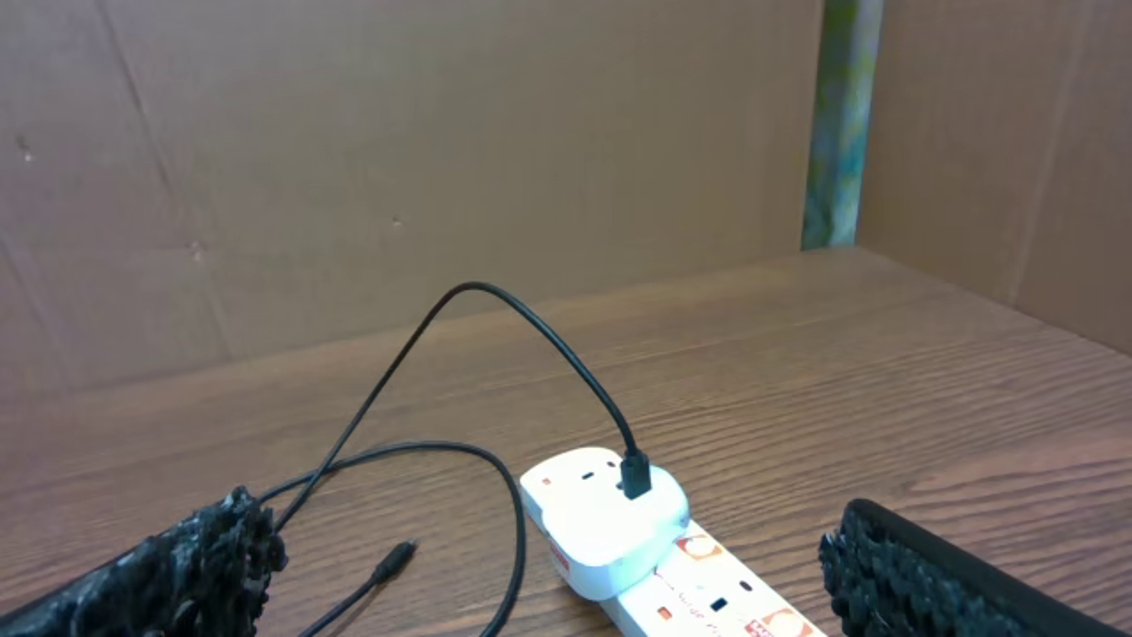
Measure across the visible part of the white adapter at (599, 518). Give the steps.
True span ≈ 6.8 cm
Edges: (550, 544), (674, 479)
Span in pixels = √((674 − 550)² + (544 − 479)²) = 140 px
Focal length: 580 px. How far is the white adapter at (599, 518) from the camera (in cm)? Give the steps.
Depth = focal length × true span ÷ span in pixels = 580 × 6.8 ÷ 140 = 28.2 cm
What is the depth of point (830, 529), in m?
0.32
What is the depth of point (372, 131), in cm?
54.8
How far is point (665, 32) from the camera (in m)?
0.58
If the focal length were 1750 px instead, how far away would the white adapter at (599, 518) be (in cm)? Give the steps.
Depth = focal length × true span ÷ span in pixels = 1750 × 6.8 ÷ 140 = 85.0 cm
